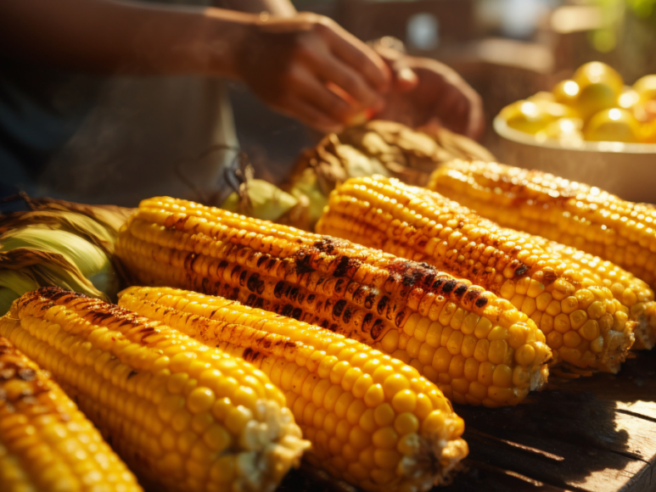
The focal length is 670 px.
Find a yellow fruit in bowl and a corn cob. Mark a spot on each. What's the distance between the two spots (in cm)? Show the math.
Yellow fruit in bowl: pixel (534, 114), depth ~ 52.1 cm
Corn cob: pixel (342, 295), depth ~ 27.0 cm
Gap in the image plane ~ 17.4 cm
Depth gap = 52.1 - 27.0 = 25.1 cm
Straight-line distance = sqrt(gap in the image plane**2 + depth gap**2) = sqrt(17.4**2 + 25.1**2) = 30.5 cm
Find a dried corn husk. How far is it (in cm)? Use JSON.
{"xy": [372, 160], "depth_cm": 46.9}
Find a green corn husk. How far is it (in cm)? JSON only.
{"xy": [260, 201], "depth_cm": 39.1}
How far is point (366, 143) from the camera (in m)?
0.480
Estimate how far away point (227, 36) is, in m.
0.419
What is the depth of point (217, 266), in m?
0.295
